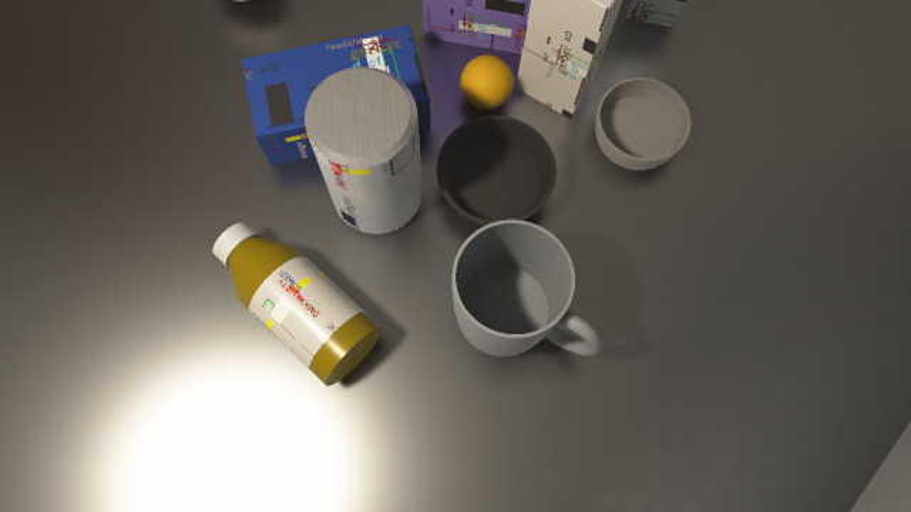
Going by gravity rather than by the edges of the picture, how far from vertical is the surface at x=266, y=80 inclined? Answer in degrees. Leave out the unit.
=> 90
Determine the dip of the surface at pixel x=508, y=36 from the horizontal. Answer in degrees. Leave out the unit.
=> 90
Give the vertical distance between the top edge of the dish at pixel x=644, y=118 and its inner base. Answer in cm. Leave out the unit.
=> 2
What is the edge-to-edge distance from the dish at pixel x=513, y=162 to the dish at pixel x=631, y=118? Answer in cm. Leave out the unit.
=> 4
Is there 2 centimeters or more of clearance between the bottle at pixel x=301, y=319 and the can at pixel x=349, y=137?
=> yes
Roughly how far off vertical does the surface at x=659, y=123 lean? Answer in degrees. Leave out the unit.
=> 90
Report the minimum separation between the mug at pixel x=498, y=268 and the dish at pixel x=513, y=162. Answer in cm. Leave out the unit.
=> 2
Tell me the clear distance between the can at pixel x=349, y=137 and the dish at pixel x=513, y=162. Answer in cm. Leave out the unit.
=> 1
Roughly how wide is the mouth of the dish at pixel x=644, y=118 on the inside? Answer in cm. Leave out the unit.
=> 6
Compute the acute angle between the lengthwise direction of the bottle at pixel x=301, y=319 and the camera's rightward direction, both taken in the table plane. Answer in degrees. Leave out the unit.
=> 43
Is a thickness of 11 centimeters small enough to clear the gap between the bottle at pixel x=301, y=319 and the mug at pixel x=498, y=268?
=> no
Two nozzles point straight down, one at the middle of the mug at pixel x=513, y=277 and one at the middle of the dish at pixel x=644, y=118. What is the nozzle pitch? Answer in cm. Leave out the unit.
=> 17
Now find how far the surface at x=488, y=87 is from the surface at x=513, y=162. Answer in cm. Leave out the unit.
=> 6
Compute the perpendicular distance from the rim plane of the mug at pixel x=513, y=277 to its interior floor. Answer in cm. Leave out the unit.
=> 8
